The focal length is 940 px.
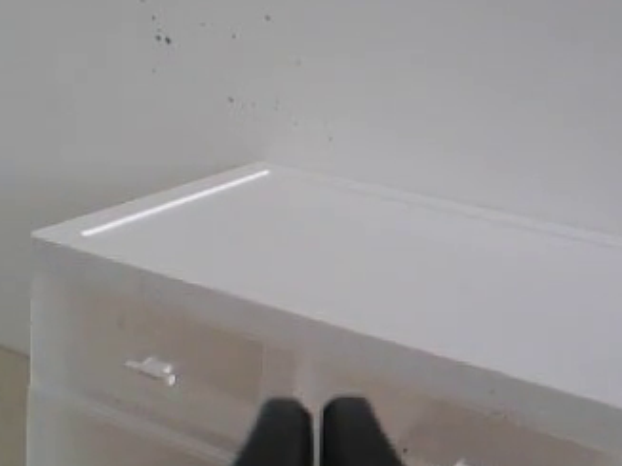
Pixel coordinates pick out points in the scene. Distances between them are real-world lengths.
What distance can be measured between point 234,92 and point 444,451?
368 mm

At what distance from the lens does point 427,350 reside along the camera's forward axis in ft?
1.385

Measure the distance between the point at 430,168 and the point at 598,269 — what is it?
147 mm

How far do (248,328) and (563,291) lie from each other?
0.593ft

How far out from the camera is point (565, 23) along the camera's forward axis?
588mm

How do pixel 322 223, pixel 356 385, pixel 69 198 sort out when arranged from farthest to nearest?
1. pixel 69 198
2. pixel 322 223
3. pixel 356 385

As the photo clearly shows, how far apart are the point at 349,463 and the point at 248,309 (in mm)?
367

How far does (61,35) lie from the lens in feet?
2.559

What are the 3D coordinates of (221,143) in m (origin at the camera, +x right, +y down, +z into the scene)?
(-0.070, -0.070, 0.734)

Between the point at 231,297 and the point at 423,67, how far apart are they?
10.04 inches

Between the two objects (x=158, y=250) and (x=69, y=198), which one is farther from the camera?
(x=69, y=198)

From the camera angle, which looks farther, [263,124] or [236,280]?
[263,124]

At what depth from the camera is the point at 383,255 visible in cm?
54.7

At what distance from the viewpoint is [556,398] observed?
0.401 meters

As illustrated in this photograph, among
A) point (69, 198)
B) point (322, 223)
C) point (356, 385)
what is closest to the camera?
point (356, 385)

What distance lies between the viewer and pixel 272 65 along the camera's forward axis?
694 mm

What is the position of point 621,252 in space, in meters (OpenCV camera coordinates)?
(0.198, 0.012, 0.597)

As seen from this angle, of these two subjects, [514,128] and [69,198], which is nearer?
[514,128]

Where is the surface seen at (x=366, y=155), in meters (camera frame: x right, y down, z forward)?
(0.040, -0.057, 0.678)

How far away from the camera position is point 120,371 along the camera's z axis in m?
0.521

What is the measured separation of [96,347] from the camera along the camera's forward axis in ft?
1.722

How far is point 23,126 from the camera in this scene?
826 mm

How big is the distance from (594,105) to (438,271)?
0.530ft
